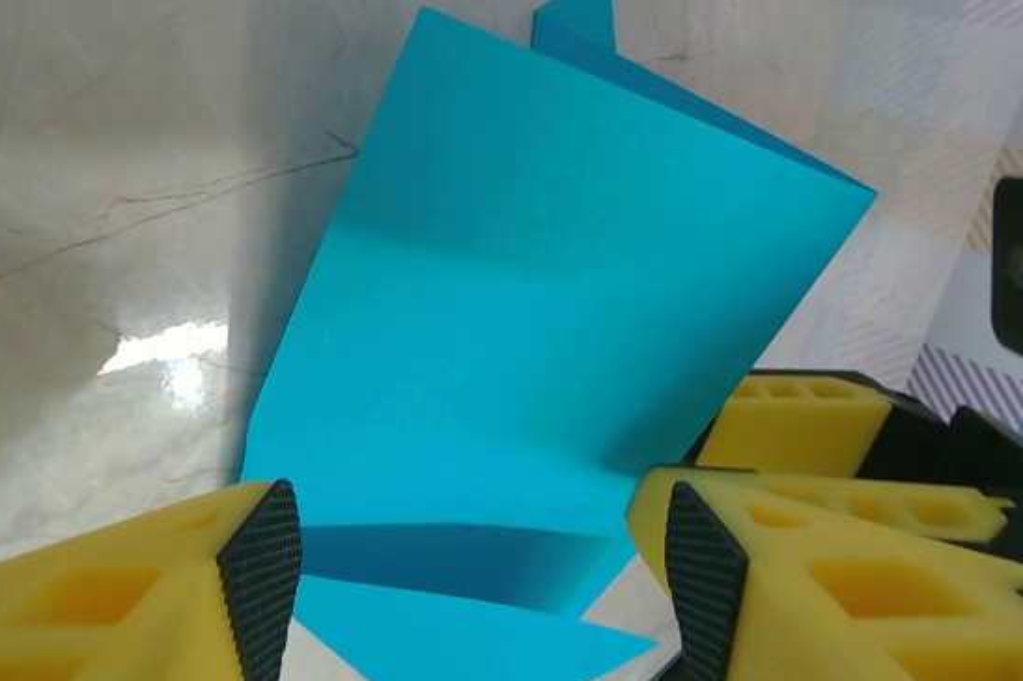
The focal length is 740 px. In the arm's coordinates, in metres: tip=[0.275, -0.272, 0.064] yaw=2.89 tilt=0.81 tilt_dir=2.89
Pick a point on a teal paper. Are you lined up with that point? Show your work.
Teal paper: pixel (542, 295)
Going straight down, the gripper lands at: (294, 382)
Error right in the image ≈ 0.036 m
Error up in the image ≈ 0.009 m
Image right, in the arm's axes = (cos(yaw), sin(yaw)) = (cos(2.89), sin(2.89)) = (-0.969, 0.249)
Image up, in the arm's axes = (-sin(yaw), cos(yaw)) = (-0.249, -0.969)
Move = error right × image right + error up × image up = 0.036 × (-0.969, 0.249) + 0.009 × (-0.249, -0.969) = (-0.037, 0.000) m
New position = tip + move = (0.275, -0.272) + (-0.037, 0.000) = (0.238, -0.272) m
Distance to move = √((-0.037)² + 0.000²) = 0.037 m
Lined up (within 0.02 m)? 0.037 ≥ 0.02, so no
